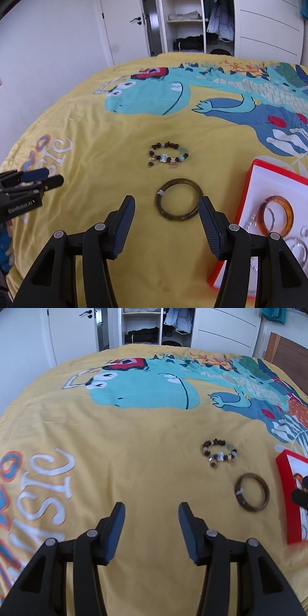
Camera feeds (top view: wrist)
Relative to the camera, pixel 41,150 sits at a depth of 15.5 inches.
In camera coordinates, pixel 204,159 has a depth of 10.5 inches.
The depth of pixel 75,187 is 11.1 inches.
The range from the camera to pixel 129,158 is 11.9 inches.
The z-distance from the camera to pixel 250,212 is 7.1 inches.
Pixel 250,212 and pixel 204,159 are 5.1 inches apart.
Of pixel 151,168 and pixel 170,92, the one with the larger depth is pixel 170,92.
